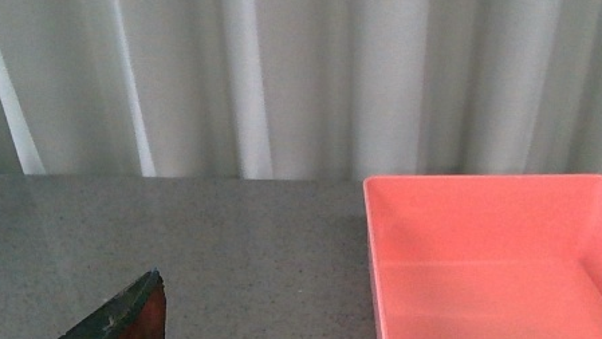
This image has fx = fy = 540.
1. What's the move from fingertips to the bin at (508, 311), per gripper axis?
A) right: 6 in, down: 11 in, forward: 11 in
B) left: 6 in, up: 11 in, forward: 11 in
C) left: 6 in, down: 11 in, forward: 11 in
D) right: 6 in, up: 11 in, forward: 11 in
A)
